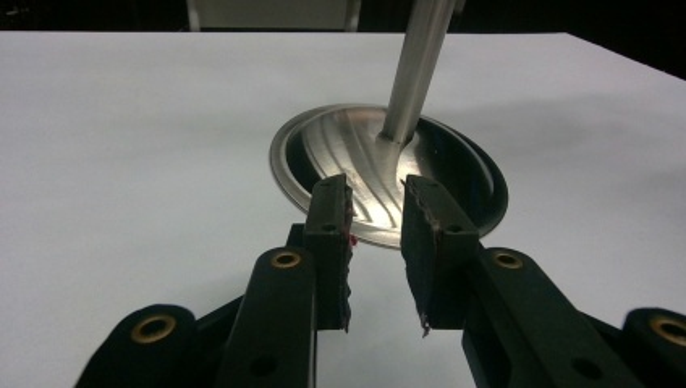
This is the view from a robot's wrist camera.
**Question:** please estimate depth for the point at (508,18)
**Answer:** 145.7cm

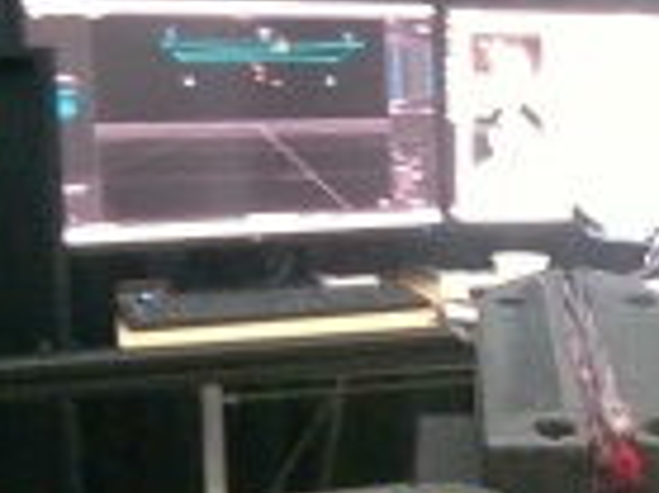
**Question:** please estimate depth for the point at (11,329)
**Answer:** 156.0cm

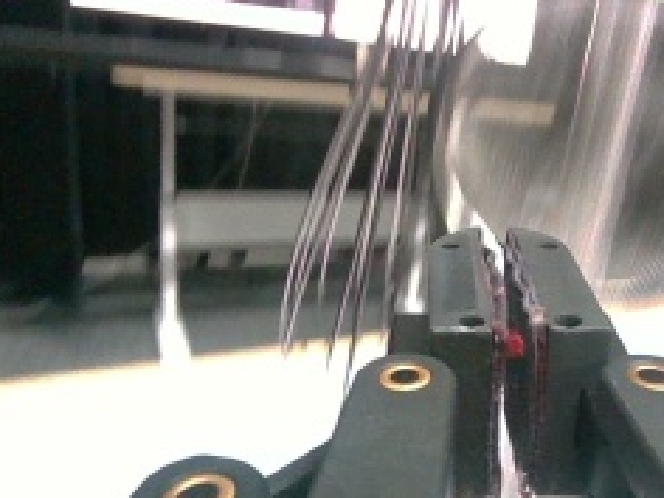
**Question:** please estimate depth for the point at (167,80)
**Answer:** 103.2cm

